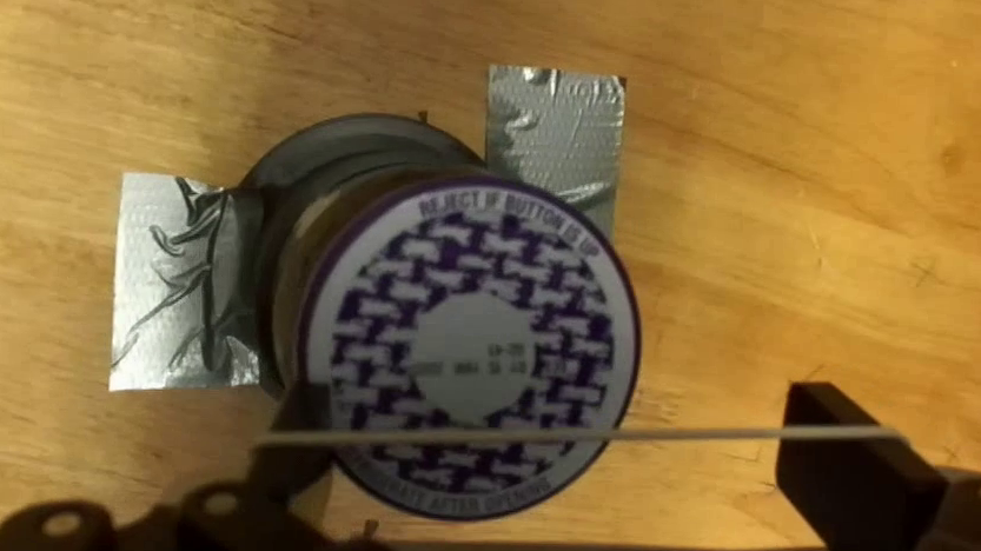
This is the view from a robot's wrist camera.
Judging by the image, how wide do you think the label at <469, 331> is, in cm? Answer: Roughly 5.9 cm.
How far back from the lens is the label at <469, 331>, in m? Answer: Roughly 0.157 m from the viewpoint.
